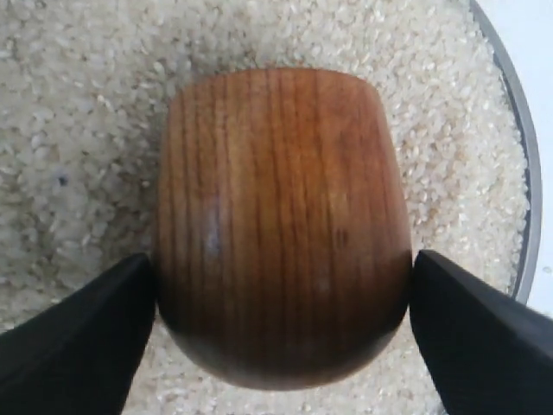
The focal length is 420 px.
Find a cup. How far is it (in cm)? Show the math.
Position in the image: (281, 224)
Edges: (283, 67), (283, 389)
Span in pixels = 389 - 67 = 322 px
Actual span ~ 7.4 cm
Depth = focal length * actual span / span in pixels = 420 * 7.4 / 322 = 9.7 cm
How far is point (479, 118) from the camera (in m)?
0.176
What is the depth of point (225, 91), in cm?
10.0
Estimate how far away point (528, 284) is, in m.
0.181
